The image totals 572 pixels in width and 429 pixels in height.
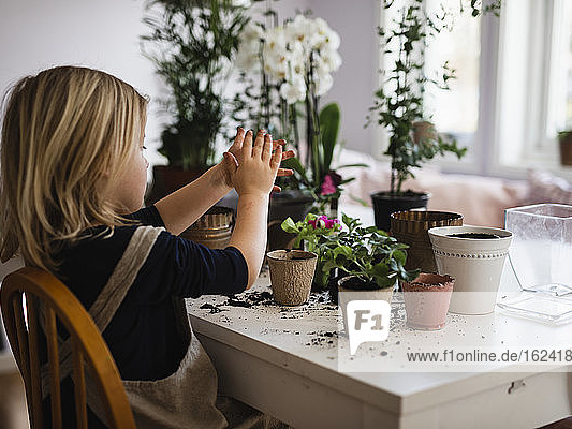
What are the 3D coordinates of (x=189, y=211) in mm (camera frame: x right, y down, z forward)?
(-182, -5, 1349)

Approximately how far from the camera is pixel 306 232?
1.29 m

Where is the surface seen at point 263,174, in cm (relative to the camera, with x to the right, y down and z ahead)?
(-4, -7, 119)

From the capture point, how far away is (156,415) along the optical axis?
1.10m

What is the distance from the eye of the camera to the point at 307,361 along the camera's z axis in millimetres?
979

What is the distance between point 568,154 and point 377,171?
857 mm

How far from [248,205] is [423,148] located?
564 mm

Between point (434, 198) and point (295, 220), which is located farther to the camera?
point (434, 198)

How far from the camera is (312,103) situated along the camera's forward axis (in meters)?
1.80

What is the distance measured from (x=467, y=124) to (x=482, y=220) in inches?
47.1

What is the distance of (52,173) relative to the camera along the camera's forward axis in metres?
1.05

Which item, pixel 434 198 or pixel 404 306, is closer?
pixel 404 306

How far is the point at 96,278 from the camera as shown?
1.07 m

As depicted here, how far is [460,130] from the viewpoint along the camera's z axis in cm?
407

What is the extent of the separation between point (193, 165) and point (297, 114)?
1.19 ft

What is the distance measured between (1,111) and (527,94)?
3.06 metres

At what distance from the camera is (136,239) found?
1049 millimetres

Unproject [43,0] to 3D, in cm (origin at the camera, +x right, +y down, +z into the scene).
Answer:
(-117, -103, 346)

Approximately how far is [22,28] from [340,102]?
1974 mm

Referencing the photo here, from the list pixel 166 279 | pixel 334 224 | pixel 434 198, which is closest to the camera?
pixel 166 279

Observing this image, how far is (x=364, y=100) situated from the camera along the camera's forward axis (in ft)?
14.3

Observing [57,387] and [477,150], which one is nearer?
[57,387]

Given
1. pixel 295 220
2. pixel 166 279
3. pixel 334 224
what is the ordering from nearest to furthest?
pixel 166 279
pixel 334 224
pixel 295 220
